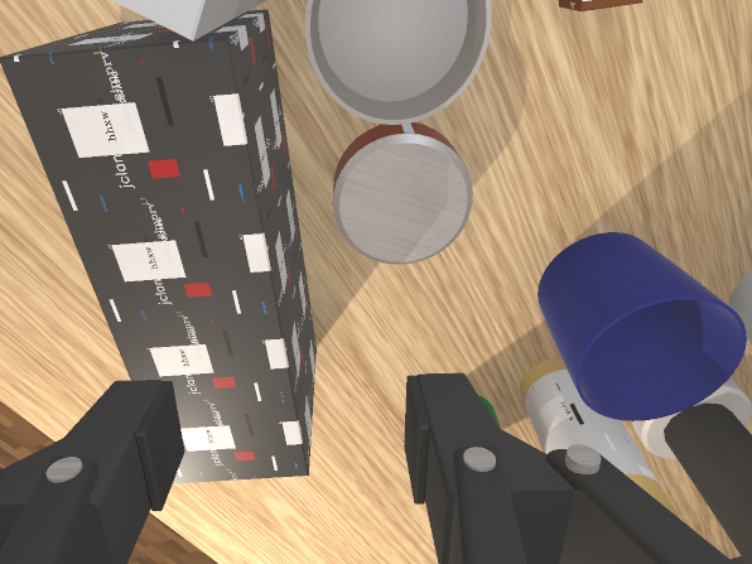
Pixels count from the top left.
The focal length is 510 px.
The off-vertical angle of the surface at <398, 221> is 90 deg.
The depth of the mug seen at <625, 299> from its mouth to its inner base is 8.7 centimetres.
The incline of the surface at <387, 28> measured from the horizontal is 0 deg.
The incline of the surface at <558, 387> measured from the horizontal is 90 deg.
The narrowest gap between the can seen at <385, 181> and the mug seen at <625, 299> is 8.3 centimetres.
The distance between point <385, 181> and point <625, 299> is 15.3 centimetres.
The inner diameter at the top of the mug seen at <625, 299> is 9.3 centimetres.
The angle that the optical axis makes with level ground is 58 deg.
